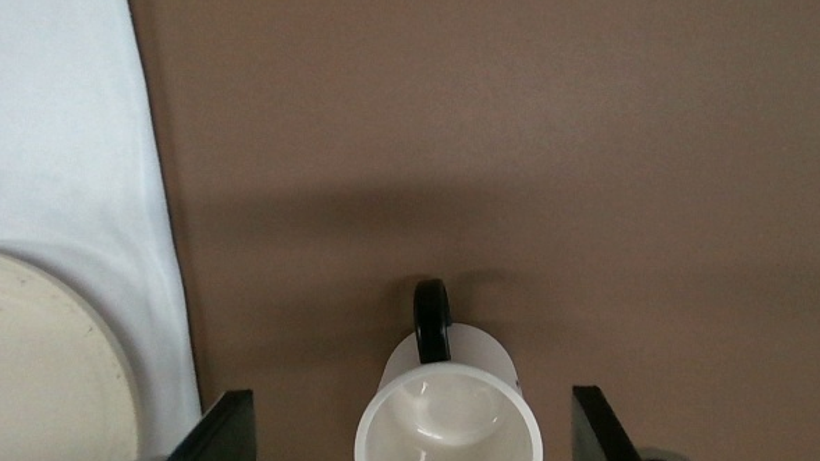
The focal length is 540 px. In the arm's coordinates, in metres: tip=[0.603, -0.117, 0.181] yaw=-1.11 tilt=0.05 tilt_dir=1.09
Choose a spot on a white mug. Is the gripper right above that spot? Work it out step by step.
White mug: pixel (450, 453)
Where the gripper would land: (434, 287)
Offset right in the picture ≈ 0.007 m
Offset up in the picture ≈ -0.118 m
Picture right, in the arm's axes = (cos(yaw), sin(yaw)) = (cos(-1.11), sin(-1.11)) = (0.445, -0.896)
Picture up, in the arm's axes = (-sin(yaw), cos(yaw)) = (0.896, 0.445)
Move = offset right * picture right + offset up * picture up = 0.007 * (0.445, -0.896) + (-0.118) * (0.896, 0.445) = (-0.103, -0.059) m
Target = tip + move = (0.603, -0.117) + (-0.103, -0.059) = (0.500, -0.176) m
Length of the move = sqrt((-0.103)^2 + (-0.059)^2) = 0.119 m
Lined up (within 0.02 m)? 0.119 >= 0.02, so no
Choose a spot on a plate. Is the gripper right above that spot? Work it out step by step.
Plate: pixel (70, 418)
Where the gripper would land: (434, 287)
Offset right in the picture ≈ -0.239 m
Offset up in the picture ≈ -0.091 m
Picture right, in the arm's axes = (cos(yaw), sin(yaw)) = (cos(-1.11), sin(-1.11)) = (0.445, -0.896)
Picture up, in the arm's axes = (-sin(yaw), cos(yaw)) = (0.896, 0.445)
Move = offset right * picture right + offset up * picture up = -0.239 * (0.445, -0.896) + (-0.091) * (0.896, 0.445) = (-0.188, 0.174) m
Target = tip + move = (0.603, -0.117) + (-0.188, 0.174) = (0.415, 0.057) m
Length of the move = sqrt((-0.188)^2 + 0.174^2) = 0.256 m
Lined up (within 0.02 m)? 0.256 >= 0.02, so no
